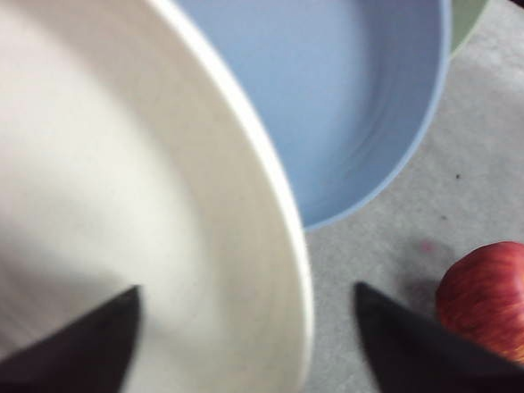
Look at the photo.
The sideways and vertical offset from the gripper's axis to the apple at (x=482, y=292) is 0.135 m to the right and 0.052 m down.
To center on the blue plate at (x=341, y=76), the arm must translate right.
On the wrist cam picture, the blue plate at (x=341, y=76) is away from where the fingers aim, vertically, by 0.065 m up.
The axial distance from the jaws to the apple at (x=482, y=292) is 0.089 m.
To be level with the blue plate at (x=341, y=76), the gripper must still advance 0.104 m.
